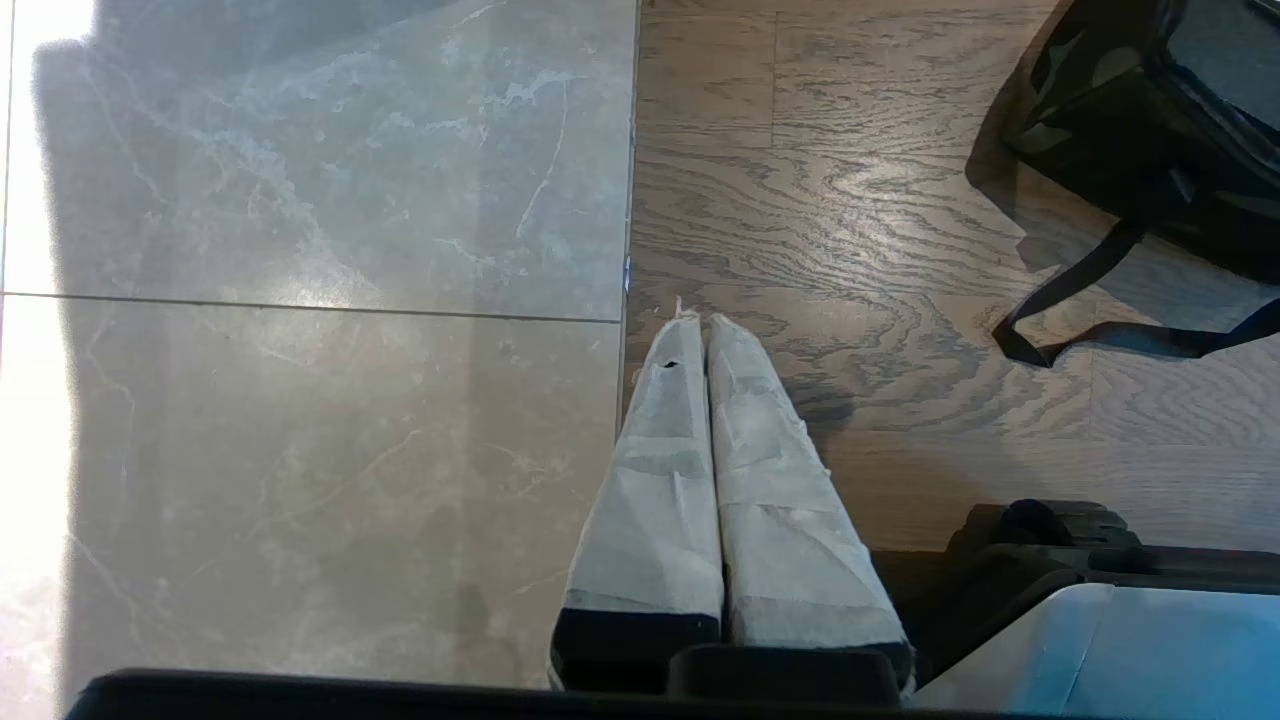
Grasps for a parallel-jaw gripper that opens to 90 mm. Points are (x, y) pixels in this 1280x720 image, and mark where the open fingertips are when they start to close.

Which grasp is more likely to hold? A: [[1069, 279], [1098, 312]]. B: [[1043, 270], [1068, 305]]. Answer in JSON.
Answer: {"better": "B", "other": "finger_hits_object"}

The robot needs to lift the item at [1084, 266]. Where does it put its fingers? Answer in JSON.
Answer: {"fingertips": [[1046, 266], [1072, 306]]}

